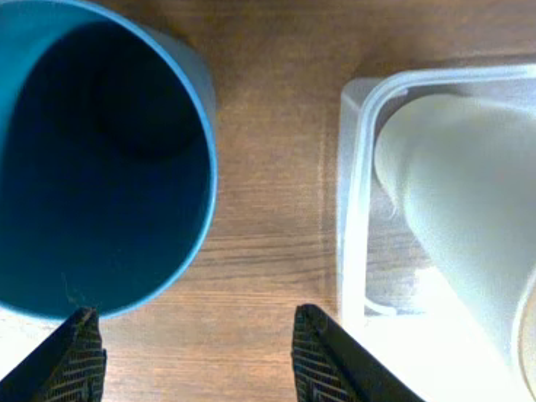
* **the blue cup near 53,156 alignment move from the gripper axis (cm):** 6.9 to the left and 2.2 down
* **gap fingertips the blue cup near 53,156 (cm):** 14.8
